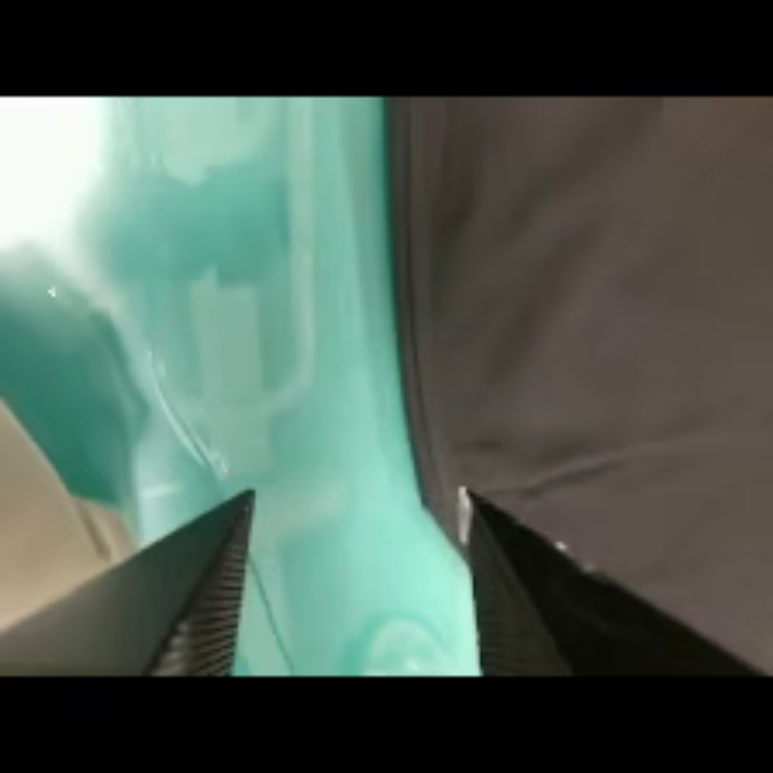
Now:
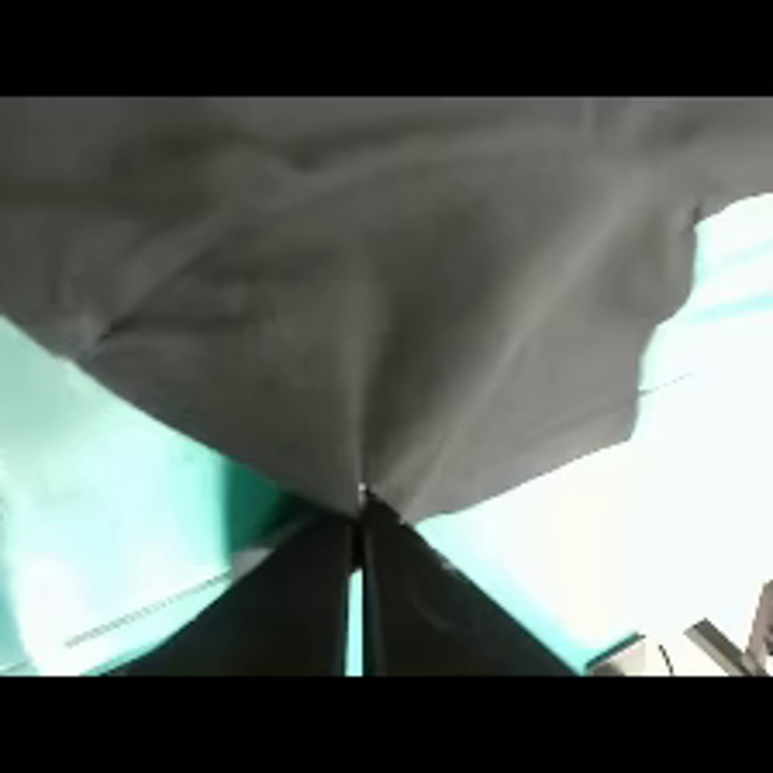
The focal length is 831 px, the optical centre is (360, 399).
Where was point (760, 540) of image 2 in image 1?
out of view
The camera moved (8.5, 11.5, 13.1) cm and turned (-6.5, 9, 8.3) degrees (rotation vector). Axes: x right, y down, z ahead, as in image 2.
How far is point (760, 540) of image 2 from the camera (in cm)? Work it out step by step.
In image 1: out of view, so can't triangulate
Estimated depth ≈ 46.4 cm
